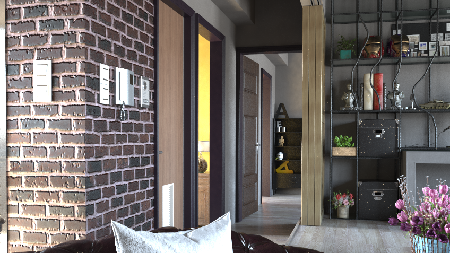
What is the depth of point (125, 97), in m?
3.35
